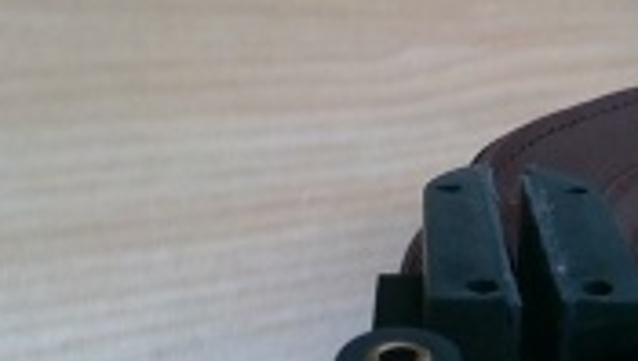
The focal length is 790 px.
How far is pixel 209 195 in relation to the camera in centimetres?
17.2

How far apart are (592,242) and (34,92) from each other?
5.43 inches

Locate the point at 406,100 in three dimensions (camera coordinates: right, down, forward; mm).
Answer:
(23, -21, 205)

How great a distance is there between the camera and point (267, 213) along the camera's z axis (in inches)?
6.72

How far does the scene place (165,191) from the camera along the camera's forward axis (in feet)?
0.560

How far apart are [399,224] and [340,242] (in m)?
0.015

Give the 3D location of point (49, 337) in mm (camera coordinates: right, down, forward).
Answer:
(-46, 27, 143)

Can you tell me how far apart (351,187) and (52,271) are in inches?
2.52

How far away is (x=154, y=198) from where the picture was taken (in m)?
0.169

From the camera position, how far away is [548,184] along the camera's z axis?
10.6cm

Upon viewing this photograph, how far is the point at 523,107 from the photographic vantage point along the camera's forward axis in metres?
0.212

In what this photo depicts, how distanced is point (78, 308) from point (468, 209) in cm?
8.2

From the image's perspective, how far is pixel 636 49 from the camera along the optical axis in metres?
0.243

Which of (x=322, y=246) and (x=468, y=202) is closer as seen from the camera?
(x=468, y=202)

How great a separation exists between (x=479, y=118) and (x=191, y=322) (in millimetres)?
96

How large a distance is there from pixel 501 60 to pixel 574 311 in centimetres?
16.0

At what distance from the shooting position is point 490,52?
22.7 cm

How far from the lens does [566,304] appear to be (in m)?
0.075

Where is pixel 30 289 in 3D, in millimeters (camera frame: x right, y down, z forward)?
(-51, 20, 150)
